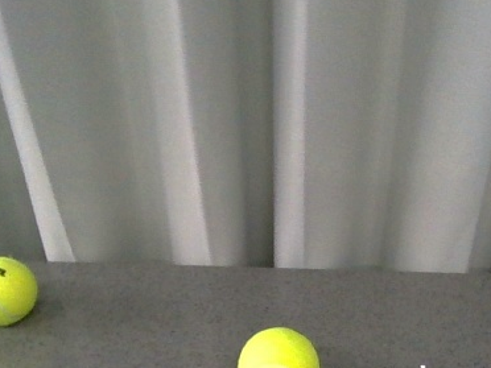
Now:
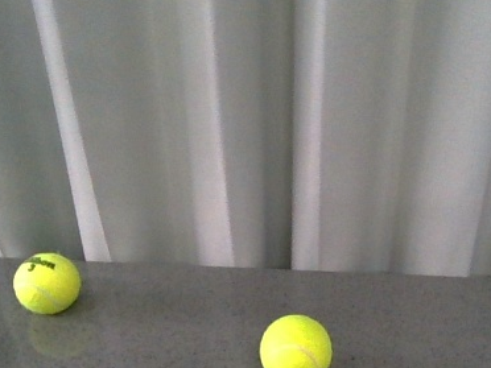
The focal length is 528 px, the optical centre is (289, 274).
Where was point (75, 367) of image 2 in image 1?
out of view
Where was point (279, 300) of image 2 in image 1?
[260, 303]
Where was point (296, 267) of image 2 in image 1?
[279, 263]
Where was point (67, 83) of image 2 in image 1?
[12, 62]
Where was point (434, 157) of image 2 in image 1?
[431, 143]
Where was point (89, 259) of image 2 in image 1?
[50, 258]
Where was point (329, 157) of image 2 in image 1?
[314, 144]
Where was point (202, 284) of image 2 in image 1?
[176, 286]
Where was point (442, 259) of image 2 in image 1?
[439, 254]
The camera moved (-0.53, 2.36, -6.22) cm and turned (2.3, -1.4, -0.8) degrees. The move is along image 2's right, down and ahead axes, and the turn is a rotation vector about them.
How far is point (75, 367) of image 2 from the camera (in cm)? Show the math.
Same point in image 1: out of view, so can't triangulate
Depth by eye ~ 52.7 cm
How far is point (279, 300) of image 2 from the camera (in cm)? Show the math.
Same point in image 1: (260, 303)
Lens distortion: small
Without the rotation = (260, 303) rotated by (-2.3, 1.4, 0.8) degrees = (272, 324)
Shift in y = 324 - 300 = 24 px
Pixels from centre = 324 - 274 = 50 px
Depth = (focal length * move down - pixels from centre * move ahead) / shift = (528 * 2.36 - 50 * (-6.22)) / 24 = (1246.08 - (-311)) / 24 = 1557.08 / 24 = 64.9 cm
